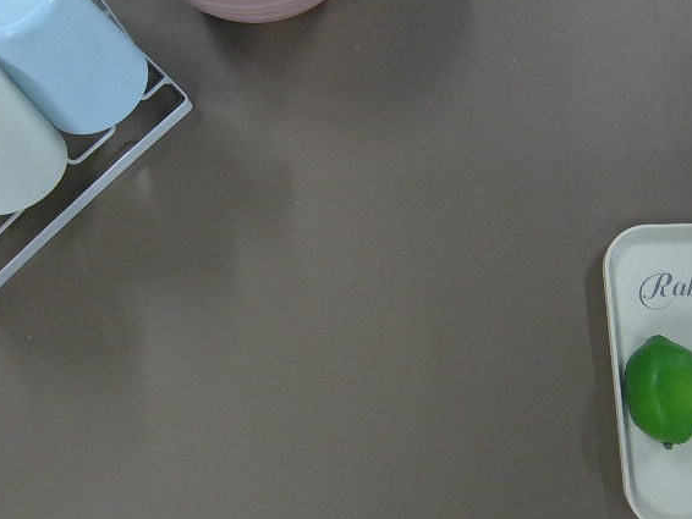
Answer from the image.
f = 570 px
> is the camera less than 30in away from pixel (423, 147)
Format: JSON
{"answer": true}
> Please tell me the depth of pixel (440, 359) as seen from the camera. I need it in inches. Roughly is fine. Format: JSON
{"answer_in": 16}
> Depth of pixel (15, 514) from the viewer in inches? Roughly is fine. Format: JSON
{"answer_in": 16}
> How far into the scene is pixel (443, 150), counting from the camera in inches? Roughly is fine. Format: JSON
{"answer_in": 18}
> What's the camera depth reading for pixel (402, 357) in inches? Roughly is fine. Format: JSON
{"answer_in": 16}
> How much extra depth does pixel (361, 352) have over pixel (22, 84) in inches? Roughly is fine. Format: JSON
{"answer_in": 4}
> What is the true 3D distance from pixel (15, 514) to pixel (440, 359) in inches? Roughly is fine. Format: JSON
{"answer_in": 13}
